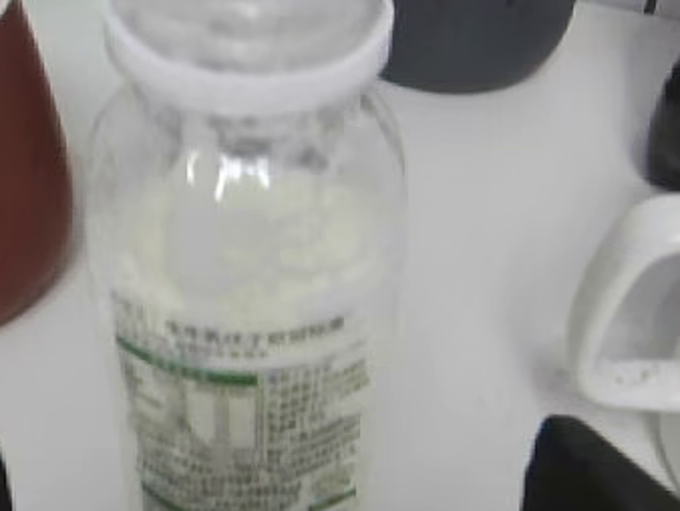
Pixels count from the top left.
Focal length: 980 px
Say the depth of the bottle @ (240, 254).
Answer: about 13.7 centimeters
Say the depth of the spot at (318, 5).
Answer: about 12.7 centimeters
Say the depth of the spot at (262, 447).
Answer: about 15.8 centimeters
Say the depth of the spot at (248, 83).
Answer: about 12.3 centimeters
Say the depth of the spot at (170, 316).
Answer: about 14.2 centimeters
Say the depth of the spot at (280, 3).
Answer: about 12.6 centimeters
